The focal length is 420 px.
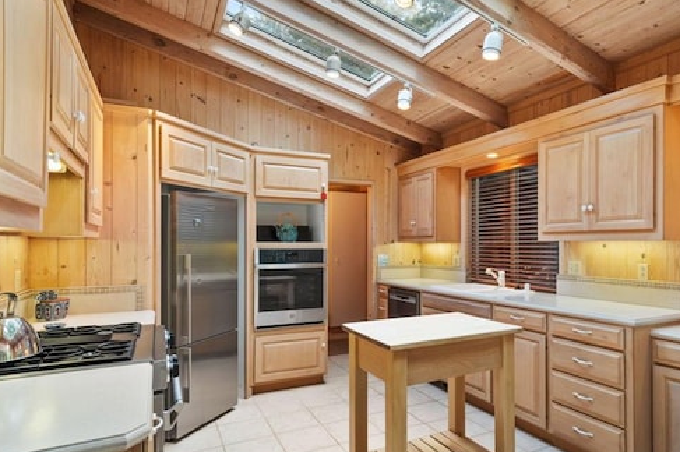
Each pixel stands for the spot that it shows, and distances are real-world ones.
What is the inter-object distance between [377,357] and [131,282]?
74.3 inches

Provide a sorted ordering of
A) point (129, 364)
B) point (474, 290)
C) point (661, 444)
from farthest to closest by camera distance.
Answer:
point (474, 290) > point (661, 444) > point (129, 364)

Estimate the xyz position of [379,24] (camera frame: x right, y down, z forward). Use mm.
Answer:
(308, -1493, 3190)

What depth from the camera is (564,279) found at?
3119 mm

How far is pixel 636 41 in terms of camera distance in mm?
2553

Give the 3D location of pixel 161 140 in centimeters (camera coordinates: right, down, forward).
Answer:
(-121, -58, 306)

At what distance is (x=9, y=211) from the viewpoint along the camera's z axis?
1230 mm

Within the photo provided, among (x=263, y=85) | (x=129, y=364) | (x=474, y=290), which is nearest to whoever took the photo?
(x=129, y=364)

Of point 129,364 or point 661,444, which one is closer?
point 129,364

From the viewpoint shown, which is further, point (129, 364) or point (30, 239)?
point (30, 239)

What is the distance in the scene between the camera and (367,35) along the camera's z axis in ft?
10.6

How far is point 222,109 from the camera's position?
4.27 m

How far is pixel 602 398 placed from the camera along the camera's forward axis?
220 cm

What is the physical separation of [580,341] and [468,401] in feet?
4.33

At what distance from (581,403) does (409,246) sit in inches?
113

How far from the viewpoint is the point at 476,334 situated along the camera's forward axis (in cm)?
191

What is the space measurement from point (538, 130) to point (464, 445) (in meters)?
2.30

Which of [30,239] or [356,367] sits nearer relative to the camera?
[356,367]

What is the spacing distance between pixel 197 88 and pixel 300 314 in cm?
234

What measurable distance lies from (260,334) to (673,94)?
343 cm

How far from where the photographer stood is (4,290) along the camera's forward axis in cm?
229

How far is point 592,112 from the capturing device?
8.69 ft

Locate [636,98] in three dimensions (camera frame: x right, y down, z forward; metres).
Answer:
(1.79, -0.77, 2.39)
